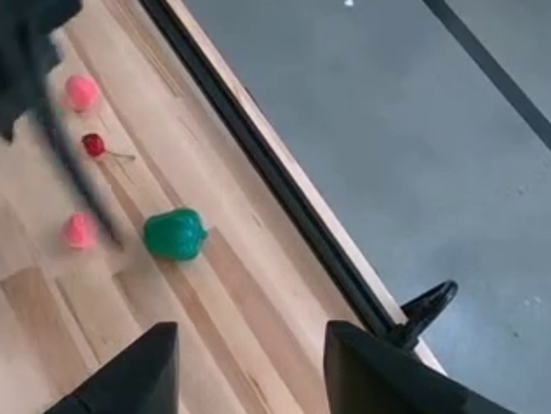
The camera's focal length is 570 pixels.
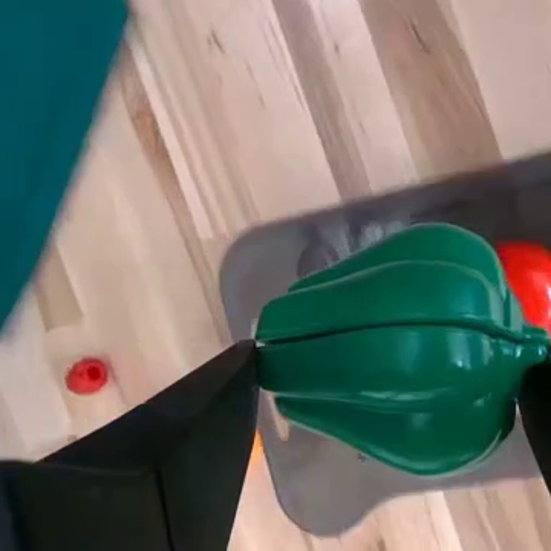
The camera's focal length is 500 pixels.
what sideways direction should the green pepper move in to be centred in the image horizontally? left
